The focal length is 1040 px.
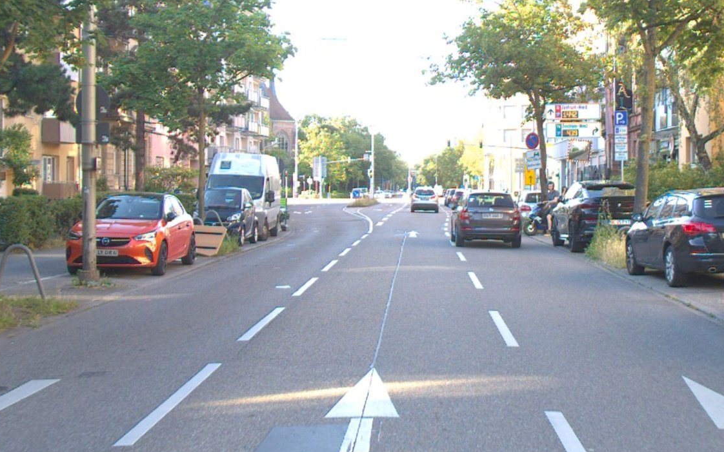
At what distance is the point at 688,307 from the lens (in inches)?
548

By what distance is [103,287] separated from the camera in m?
17.2

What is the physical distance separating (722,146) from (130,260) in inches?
1080

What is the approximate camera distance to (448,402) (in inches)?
294

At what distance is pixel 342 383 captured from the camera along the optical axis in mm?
8209

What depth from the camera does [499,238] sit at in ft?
86.7

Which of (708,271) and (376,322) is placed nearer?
(376,322)

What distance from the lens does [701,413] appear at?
718 centimetres

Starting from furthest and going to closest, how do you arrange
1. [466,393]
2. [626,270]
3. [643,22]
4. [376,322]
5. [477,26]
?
[477,26]
[643,22]
[626,270]
[376,322]
[466,393]

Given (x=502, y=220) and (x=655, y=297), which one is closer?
(x=655, y=297)

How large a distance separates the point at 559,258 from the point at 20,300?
38.7 ft

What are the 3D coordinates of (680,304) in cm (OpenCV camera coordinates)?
(434, 103, 1402)

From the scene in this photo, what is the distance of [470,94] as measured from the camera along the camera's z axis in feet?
133

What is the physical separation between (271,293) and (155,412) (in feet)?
27.5

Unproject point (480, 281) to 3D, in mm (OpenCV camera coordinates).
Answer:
(1956, 879, 17190)

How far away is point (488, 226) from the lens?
1032 inches

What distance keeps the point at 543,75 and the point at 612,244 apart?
543 inches

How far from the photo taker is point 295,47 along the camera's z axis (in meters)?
27.6

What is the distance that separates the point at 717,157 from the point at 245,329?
1057 inches

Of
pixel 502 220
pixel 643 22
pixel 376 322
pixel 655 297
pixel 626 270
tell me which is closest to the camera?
pixel 376 322

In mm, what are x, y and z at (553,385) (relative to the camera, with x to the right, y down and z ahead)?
(1516, 1210, 8235)

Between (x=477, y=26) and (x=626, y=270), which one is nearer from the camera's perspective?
(x=626, y=270)

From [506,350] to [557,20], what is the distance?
89.2 ft
